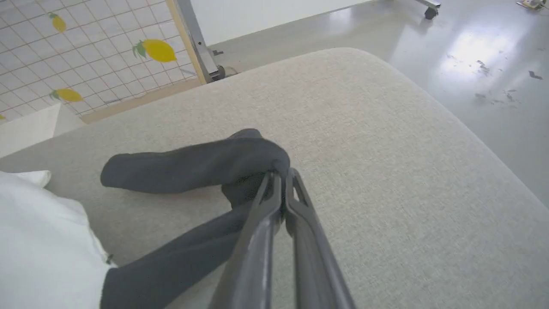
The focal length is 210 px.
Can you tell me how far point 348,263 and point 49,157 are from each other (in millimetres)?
392

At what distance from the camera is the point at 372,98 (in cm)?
31.1

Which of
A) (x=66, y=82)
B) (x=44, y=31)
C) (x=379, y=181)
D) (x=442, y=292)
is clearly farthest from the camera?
(x=66, y=82)

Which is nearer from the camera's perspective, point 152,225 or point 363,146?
point 152,225

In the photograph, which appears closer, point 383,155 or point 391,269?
point 391,269

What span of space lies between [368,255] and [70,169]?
0.355 m

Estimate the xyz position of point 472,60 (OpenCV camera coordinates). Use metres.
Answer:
(0.886, -0.416, 0.904)

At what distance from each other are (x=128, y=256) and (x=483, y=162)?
40.8 centimetres

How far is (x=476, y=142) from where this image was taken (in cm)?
26.9

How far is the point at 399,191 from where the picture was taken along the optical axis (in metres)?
0.232

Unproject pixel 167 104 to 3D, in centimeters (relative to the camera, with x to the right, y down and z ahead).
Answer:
(-16.1, -7.4, 31.5)

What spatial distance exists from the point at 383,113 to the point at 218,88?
246 millimetres

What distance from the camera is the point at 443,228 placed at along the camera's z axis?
21.1 cm

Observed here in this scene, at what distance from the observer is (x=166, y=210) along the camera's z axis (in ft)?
0.703

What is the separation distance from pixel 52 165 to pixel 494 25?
5.806ft

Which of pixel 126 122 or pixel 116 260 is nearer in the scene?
pixel 116 260

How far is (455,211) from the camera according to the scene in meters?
0.220

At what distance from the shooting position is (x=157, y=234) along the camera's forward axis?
20.0cm

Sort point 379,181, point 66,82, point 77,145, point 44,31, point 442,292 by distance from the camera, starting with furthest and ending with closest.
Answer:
point 66,82, point 44,31, point 77,145, point 379,181, point 442,292

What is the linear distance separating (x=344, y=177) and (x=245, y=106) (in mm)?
164

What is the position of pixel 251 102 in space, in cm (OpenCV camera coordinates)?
(-3.3, -7.3, 30.4)

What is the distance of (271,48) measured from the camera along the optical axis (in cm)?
102.2

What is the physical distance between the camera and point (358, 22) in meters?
1.103
